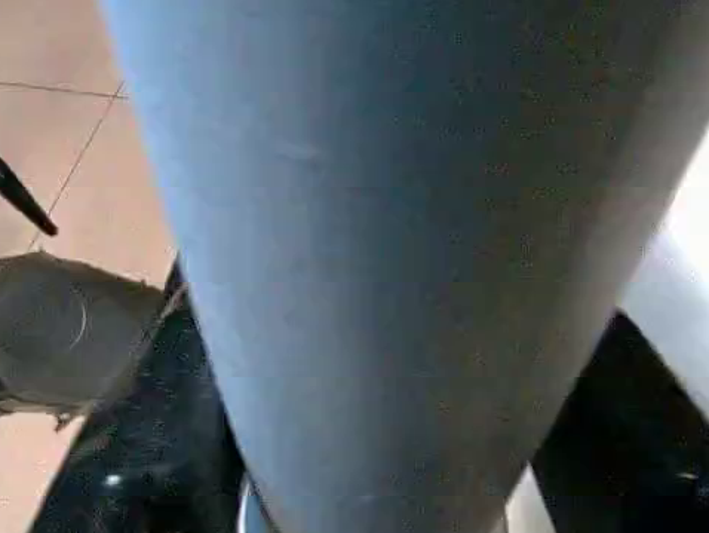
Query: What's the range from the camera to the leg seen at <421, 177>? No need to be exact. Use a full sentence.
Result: The camera sees the leg seen at <421, 177> at a depth of 4 cm.
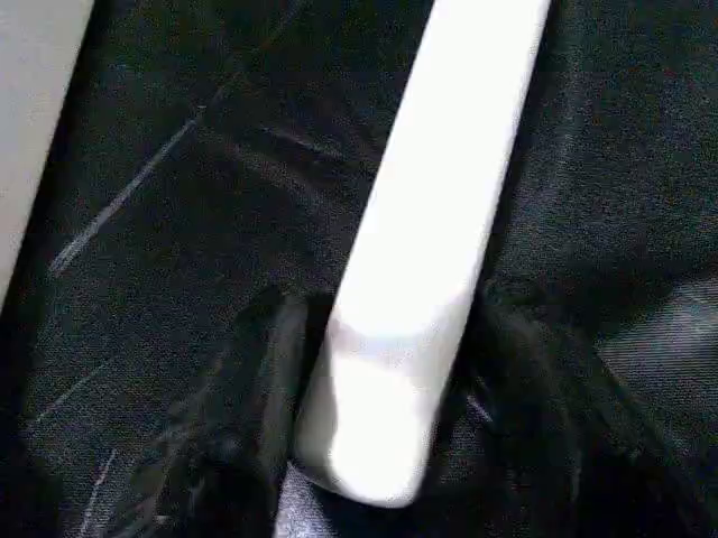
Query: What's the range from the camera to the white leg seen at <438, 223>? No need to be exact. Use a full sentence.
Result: The camera sees the white leg seen at <438, 223> at a depth of 10 cm.
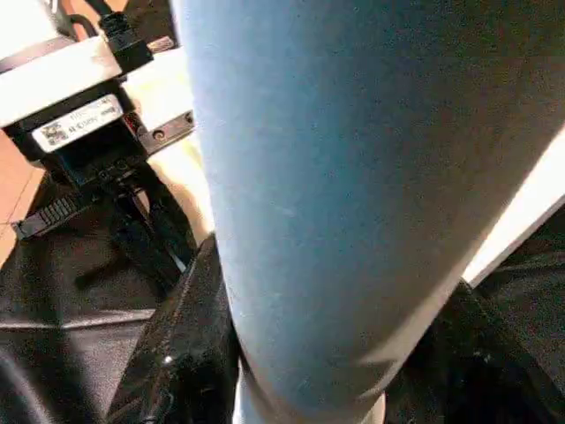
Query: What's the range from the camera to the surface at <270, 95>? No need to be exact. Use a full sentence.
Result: The camera sees the surface at <270, 95> at a depth of 4 cm.
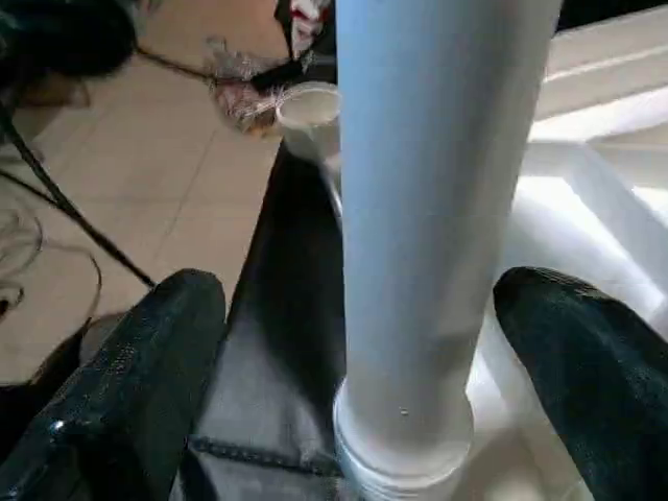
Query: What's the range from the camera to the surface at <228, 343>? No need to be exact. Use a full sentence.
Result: The camera sees the surface at <228, 343> at a depth of 25 cm.
